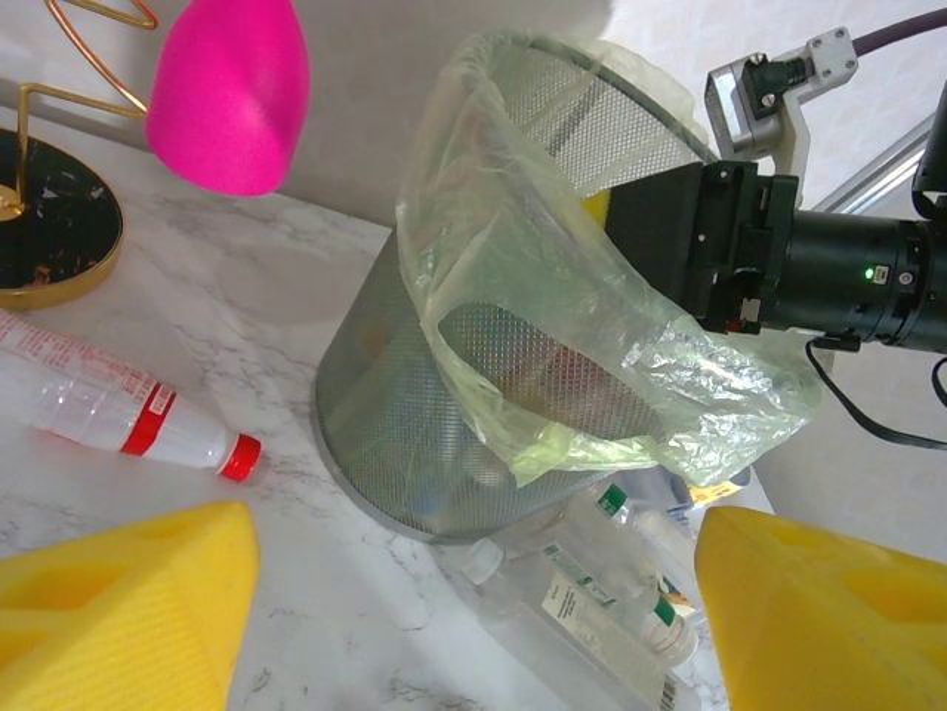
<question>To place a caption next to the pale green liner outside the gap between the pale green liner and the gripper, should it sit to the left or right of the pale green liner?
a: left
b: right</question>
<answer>b</answer>
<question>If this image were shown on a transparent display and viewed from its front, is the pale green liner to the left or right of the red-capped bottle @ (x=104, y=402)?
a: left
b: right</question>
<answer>b</answer>
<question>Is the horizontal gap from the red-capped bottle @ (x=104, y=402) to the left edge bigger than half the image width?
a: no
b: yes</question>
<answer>a</answer>
